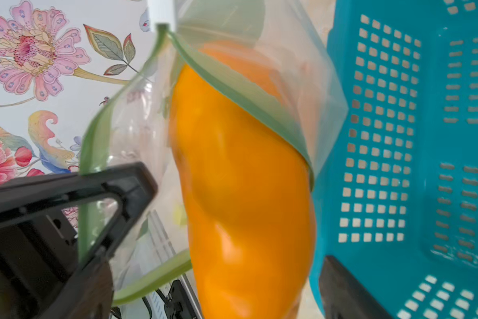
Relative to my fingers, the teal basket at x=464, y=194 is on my right.
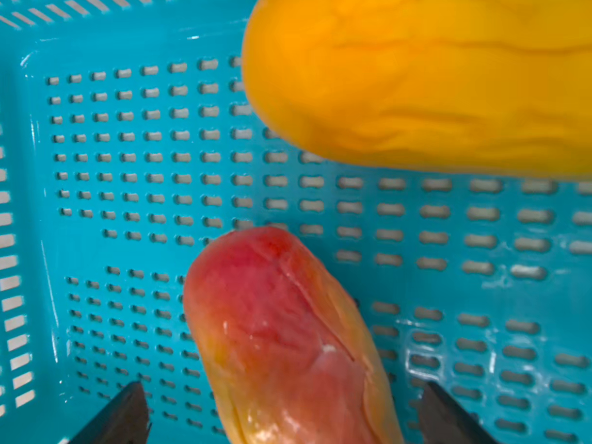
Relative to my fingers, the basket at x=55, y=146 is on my left.
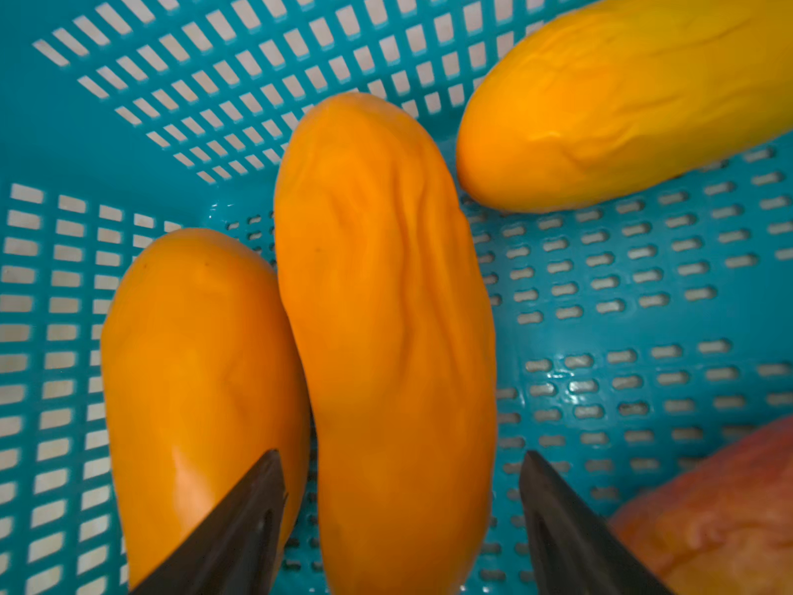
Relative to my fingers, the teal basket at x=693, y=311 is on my right.
